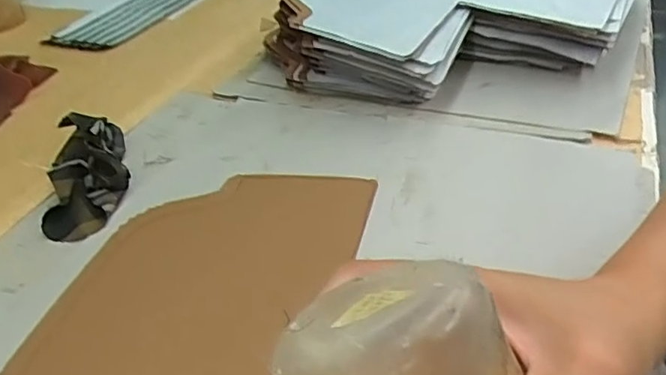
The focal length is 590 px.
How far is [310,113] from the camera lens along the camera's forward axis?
0.553 metres

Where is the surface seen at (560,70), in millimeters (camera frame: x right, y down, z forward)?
(215, -110, 551)

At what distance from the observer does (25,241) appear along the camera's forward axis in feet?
1.453

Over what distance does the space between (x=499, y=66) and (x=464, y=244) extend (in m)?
0.251

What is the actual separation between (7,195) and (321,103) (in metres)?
0.282

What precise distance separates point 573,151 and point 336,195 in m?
0.191

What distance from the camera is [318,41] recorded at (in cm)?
52.8

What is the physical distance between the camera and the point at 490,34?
0.563 meters

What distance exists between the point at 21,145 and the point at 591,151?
501 mm

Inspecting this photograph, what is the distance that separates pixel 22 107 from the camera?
0.602 m

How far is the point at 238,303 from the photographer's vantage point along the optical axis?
400 millimetres

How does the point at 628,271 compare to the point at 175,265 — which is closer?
the point at 628,271

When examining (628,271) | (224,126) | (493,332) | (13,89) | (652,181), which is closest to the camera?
(493,332)

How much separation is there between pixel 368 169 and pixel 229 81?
22.7cm

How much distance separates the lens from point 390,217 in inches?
16.74

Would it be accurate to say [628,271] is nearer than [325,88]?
Yes

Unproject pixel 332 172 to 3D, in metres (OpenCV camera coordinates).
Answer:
(0.000, -0.012, 0.469)

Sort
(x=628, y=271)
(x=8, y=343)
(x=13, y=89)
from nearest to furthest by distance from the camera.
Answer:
(x=628, y=271) < (x=8, y=343) < (x=13, y=89)

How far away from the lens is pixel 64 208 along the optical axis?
45.4 cm

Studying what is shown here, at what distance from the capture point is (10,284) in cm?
40.7

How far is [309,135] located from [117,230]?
179 millimetres

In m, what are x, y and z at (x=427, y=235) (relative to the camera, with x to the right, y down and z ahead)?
(0.065, 0.033, 0.402)

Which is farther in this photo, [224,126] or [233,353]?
[224,126]
